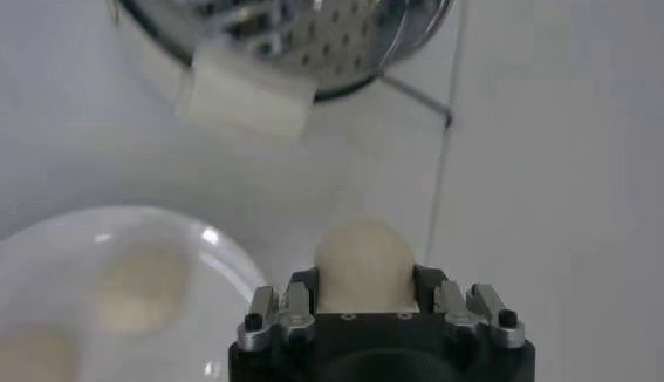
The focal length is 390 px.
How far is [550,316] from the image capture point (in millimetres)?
559

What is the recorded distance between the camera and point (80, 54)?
1.262 ft

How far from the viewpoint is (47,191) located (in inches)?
14.39

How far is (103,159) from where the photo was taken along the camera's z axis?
385mm

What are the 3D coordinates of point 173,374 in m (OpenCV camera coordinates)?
(-0.158, 0.184, 0.393)

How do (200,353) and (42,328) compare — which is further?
(200,353)

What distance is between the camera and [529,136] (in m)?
0.577

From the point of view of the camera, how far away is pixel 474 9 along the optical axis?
0.579m

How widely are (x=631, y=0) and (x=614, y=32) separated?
0.097 meters

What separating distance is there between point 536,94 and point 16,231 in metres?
0.665

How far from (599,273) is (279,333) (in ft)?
2.098

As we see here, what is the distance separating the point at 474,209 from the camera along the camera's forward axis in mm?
544

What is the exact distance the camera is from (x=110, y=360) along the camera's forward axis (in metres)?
0.373

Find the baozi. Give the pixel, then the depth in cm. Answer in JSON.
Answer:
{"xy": [367, 253], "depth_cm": 22.7}

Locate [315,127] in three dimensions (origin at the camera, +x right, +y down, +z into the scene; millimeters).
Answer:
(-20, -79, 479)

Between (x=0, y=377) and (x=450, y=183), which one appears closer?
(x=0, y=377)

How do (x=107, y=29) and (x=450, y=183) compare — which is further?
(x=450, y=183)
